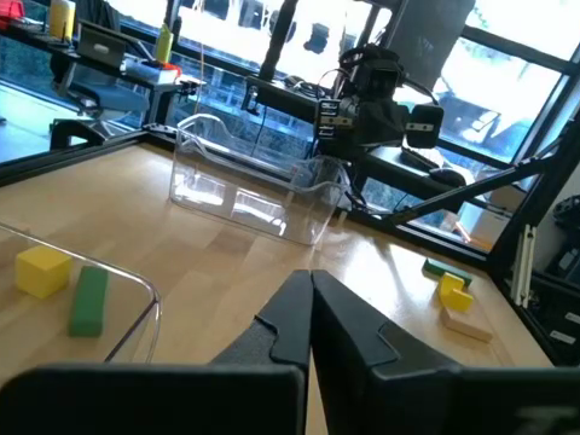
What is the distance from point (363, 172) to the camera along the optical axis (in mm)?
1127

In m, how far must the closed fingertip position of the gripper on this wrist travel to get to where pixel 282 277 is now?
0.384

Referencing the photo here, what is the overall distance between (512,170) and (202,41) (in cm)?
315.9

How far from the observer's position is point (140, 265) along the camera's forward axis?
40.6 cm

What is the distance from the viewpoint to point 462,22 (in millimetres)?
1288

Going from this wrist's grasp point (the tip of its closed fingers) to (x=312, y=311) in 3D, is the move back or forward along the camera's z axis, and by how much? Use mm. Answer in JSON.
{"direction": "back", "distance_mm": 31}

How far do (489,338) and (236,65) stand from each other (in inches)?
127.04

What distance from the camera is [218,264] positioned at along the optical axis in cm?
46.4

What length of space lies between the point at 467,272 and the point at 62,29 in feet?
7.457

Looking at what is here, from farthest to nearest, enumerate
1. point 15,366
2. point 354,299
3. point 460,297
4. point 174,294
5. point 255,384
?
point 460,297 → point 174,294 → point 15,366 → point 354,299 → point 255,384

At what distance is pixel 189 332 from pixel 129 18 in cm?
364.2

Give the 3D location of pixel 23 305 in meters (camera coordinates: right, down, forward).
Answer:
(-0.213, 0.070, 0.300)

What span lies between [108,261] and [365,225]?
50.4cm

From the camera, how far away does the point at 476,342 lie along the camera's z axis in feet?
1.677

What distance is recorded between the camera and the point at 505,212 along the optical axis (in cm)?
311.3

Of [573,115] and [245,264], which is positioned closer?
[245,264]

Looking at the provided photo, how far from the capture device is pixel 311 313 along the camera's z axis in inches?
3.08

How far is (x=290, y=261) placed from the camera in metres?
0.533

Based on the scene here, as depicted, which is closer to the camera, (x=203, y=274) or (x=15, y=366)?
(x=15, y=366)

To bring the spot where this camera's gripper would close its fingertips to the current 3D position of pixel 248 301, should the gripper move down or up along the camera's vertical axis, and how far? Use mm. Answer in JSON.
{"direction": "down", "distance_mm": 70}

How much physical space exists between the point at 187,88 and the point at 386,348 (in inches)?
94.58

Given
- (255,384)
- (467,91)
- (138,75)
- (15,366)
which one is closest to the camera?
(255,384)

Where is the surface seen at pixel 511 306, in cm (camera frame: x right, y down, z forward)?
(37.0, 14.9, 66.3)

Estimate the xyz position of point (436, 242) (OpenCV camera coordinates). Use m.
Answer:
(0.283, 0.048, 0.765)

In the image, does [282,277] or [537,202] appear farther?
[537,202]

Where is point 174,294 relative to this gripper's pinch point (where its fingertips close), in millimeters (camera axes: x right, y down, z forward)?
(-121, 56, 274)

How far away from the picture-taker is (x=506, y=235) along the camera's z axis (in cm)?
74.1
